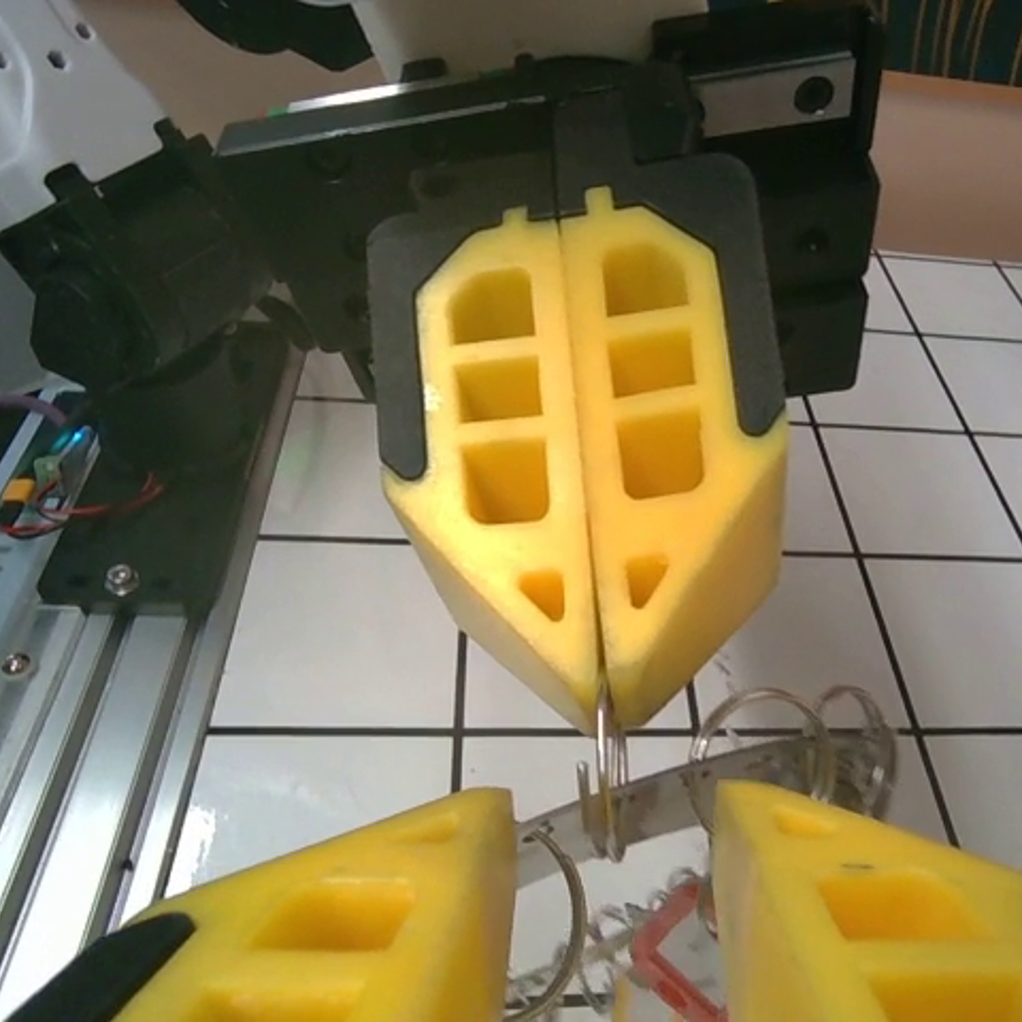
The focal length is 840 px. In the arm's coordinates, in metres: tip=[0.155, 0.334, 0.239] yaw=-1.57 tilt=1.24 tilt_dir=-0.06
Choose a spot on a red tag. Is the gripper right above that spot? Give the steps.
Red tag: at (661, 969)
Where the gripper would land: below the picture
Error right in the picture ≈ 0.052 m
Error up in the picture ≈ 0.050 m
Picture right, in the arm's axes = (cos(yaw), sin(yaw)) = (cos(-1.57), sin(-1.57)) = (0.001, -1.000)
Picture up, in the arm's axes = (-sin(yaw), cos(yaw)) = (1.000, 0.001)
Move = error right · picture right + error up · picture up = 0.052 · (0.001, -1.000) + 0.050 · (1.000, 0.001) = (0.050, -0.052) m
Target = tip + move = (0.155, 0.334) + (0.050, -0.052) = (0.205, 0.282) m
Length of the move = √(0.050² + (-0.052)²) = 0.072 m
Lined up (within 0.02 m)? 0.072 ≥ 0.02, so no
